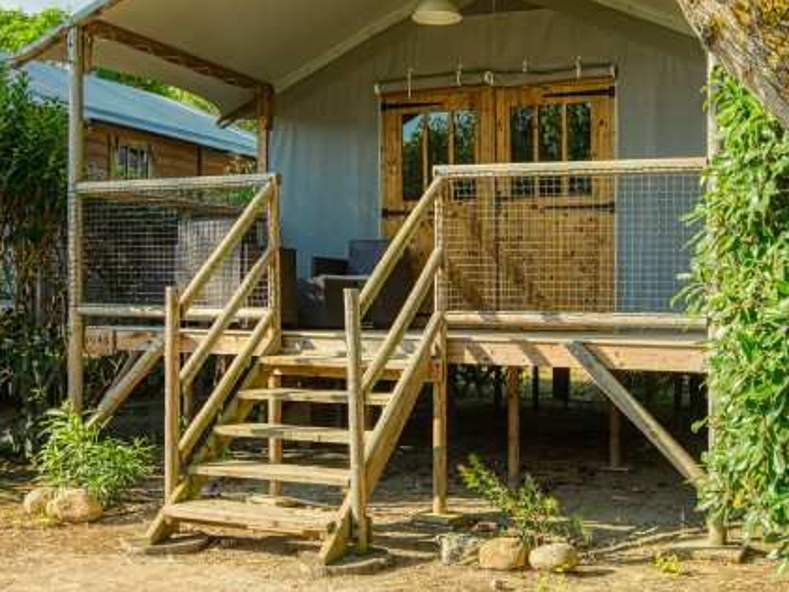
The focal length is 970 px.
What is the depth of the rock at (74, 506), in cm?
576.2
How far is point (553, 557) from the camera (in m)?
4.738
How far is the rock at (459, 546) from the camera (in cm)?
491.0
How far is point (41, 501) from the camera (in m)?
5.945
